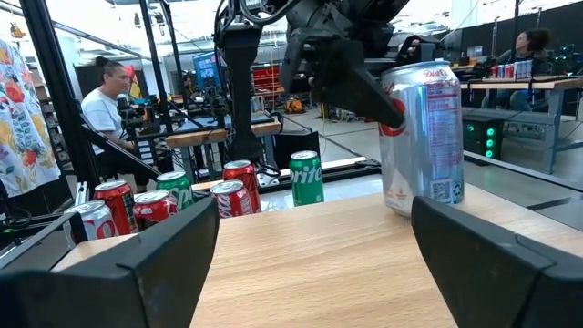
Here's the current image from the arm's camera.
- Along the direction of approach, how far does the silver Diet Coke can at 421,137 lie ahead of the tips in cm? Digits only.
= 12
- What side-to-side motion aligns the claw with the silver Diet Coke can at 421,137 in cm? Digits only. Count left as positive.
= -9
